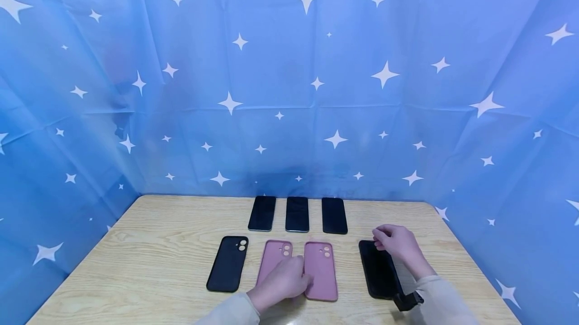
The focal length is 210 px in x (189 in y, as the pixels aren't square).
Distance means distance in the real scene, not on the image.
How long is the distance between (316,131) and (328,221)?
297 mm

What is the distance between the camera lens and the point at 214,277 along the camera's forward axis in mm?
494

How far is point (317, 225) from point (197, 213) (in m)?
0.37

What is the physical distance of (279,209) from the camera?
681 mm

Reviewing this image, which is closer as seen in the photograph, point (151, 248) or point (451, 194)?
point (151, 248)

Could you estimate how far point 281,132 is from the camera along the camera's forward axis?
1.933 ft

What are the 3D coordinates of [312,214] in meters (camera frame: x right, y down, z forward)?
(0.090, 0.181, 0.664)

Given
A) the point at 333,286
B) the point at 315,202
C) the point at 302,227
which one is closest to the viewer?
the point at 333,286

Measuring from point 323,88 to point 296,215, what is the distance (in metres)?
0.41

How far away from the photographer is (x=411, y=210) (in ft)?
2.22

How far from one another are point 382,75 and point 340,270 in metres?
0.53

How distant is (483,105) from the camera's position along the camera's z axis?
47.9cm

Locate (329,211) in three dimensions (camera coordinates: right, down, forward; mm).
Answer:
(146, 172, 676)

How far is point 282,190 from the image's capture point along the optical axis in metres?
0.71

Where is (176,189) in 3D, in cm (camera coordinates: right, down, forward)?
(-36.6, 10.4, 72.8)

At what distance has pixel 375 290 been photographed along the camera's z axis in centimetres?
48.4

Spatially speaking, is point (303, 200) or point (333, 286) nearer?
point (333, 286)

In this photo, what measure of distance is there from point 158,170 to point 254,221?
0.36 metres

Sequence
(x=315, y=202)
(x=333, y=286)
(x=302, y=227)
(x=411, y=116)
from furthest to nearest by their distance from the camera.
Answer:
(x=315, y=202) > (x=302, y=227) > (x=411, y=116) > (x=333, y=286)

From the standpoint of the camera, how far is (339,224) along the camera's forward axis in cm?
62.4

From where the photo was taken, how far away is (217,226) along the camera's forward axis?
0.62 meters

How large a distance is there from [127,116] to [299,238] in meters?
0.60

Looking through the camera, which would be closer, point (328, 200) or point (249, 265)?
point (249, 265)
